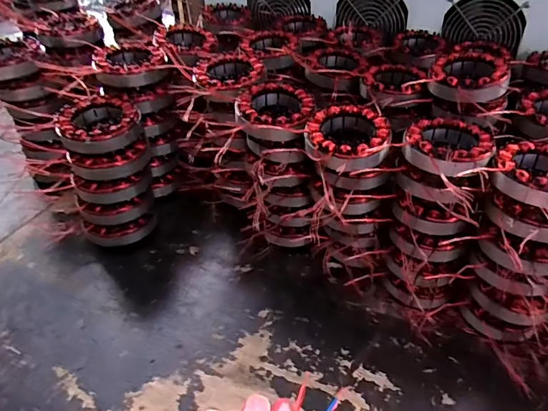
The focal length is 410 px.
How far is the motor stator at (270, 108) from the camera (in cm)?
46.2
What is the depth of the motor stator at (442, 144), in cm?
41.8
